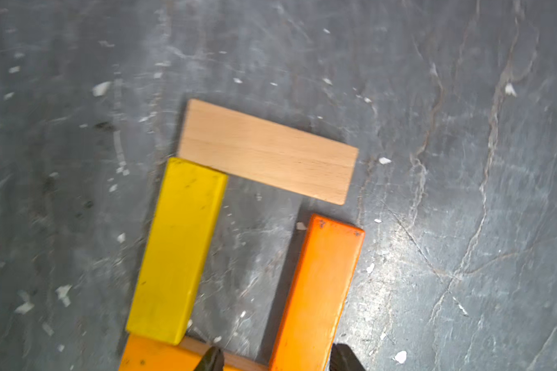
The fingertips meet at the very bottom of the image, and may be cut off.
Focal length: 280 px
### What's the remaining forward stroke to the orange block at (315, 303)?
4.8 cm.

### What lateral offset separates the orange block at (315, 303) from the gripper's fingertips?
Right: 2.0 cm.

